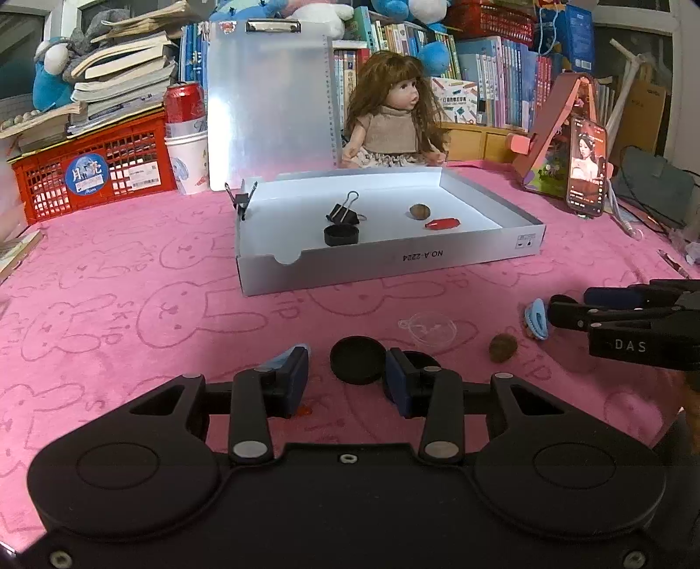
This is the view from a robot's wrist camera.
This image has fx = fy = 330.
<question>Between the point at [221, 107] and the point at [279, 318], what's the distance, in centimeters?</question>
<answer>I get 40.3 cm.</answer>
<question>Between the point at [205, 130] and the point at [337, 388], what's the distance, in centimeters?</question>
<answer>I get 45.2 cm.</answer>
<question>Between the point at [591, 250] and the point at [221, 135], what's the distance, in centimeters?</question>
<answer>I get 55.5 cm.</answer>
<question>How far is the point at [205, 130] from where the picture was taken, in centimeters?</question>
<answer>The camera is 44.3 cm from the point at [205, 130].</answer>
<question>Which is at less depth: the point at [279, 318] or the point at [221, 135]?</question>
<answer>The nearer one is the point at [279, 318].</answer>
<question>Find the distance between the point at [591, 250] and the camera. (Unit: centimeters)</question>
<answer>Close to 32.8 cm.</answer>
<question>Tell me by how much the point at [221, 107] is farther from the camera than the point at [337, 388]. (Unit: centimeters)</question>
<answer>Close to 27.2 cm.</answer>
